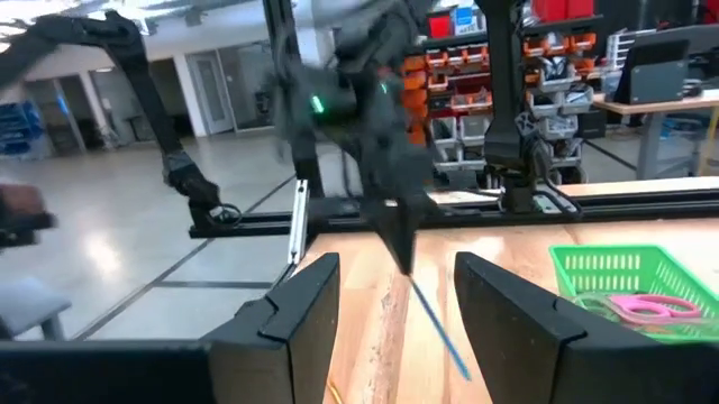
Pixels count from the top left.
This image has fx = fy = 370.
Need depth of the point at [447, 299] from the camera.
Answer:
17.8 in.
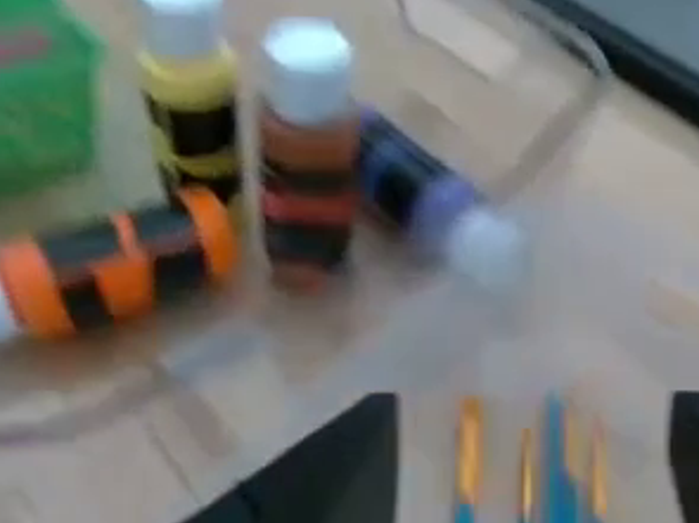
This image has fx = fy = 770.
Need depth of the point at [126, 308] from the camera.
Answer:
11.4 in.
